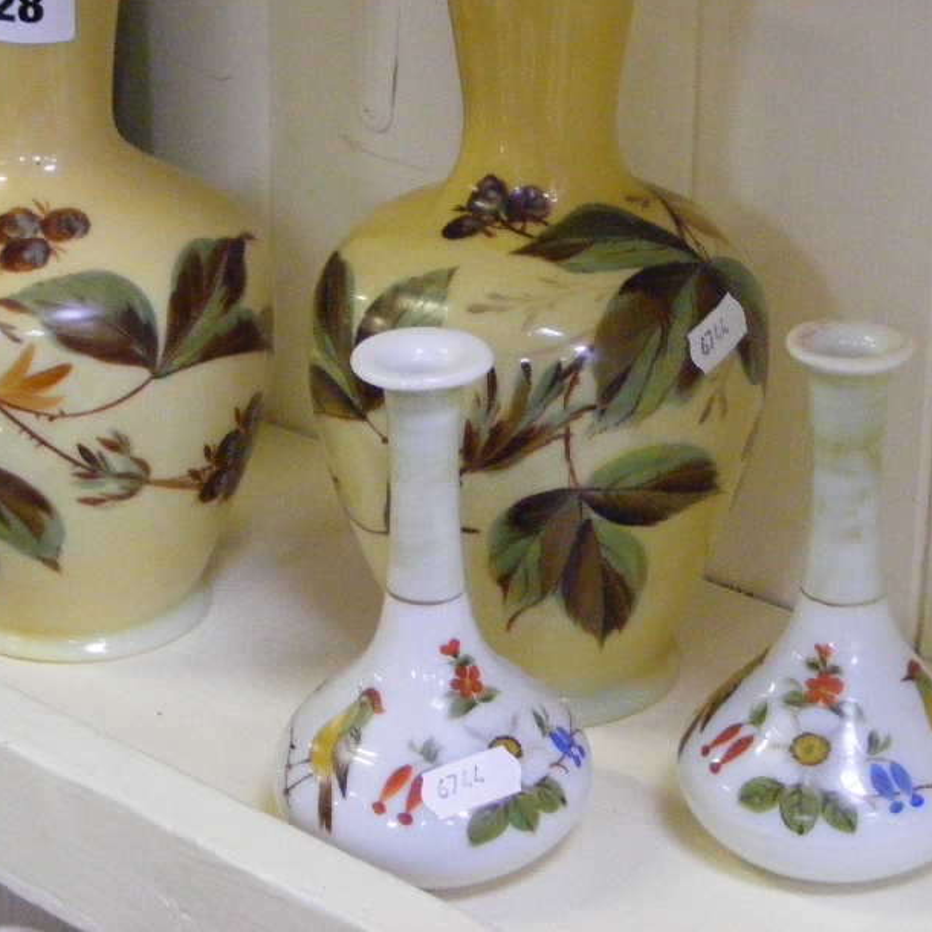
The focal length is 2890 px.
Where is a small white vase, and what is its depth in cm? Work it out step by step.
Position in the image: (431, 676)
Opposite edges: (417, 327), (440, 886)
Apparent size = sqrt((440 - 417)^2 + (886 - 327)^2) = 559 px
Real size: about 15.3 cm
Depth = focal length * real size / apparent size = 2890 * 15.3 / 559 = 79.1 cm
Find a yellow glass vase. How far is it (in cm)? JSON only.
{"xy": [555, 289], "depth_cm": 82.5}
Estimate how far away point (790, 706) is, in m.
0.80
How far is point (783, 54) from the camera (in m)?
0.89
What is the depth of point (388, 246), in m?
0.85
